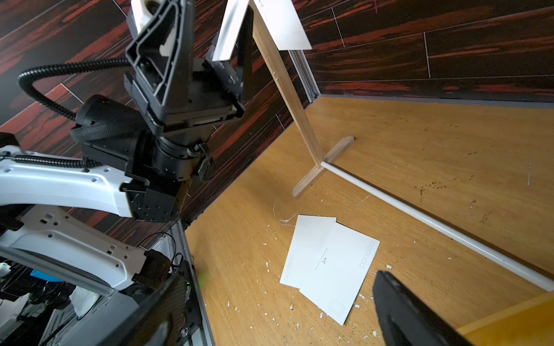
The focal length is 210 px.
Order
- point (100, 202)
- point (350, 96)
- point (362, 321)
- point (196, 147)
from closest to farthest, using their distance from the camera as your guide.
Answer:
point (196, 147) → point (100, 202) → point (362, 321) → point (350, 96)

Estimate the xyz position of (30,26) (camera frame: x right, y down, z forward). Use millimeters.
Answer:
(-577, -319, 472)

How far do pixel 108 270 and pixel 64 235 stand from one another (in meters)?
0.086

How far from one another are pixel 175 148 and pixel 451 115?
569 mm

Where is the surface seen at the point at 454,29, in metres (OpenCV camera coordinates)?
(0.362, -0.272, 0.415)

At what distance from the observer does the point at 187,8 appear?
14.0cm

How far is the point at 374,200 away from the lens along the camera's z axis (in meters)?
0.428

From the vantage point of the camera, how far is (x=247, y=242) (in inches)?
20.85

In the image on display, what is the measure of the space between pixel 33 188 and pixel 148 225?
1.846ft

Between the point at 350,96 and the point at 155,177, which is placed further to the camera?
the point at 350,96

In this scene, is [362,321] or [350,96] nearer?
[362,321]

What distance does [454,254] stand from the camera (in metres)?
0.306

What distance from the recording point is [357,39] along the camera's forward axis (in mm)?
590

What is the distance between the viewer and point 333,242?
0.412m

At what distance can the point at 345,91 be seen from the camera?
78.7 cm

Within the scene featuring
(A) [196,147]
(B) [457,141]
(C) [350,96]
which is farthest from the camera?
(C) [350,96]

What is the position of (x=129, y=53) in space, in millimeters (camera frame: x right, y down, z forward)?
(-120, -91, 165)

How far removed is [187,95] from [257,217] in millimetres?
444

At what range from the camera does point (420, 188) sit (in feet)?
1.296

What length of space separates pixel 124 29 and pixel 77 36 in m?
0.107

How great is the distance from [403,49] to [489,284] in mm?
493

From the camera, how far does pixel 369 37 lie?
560 mm
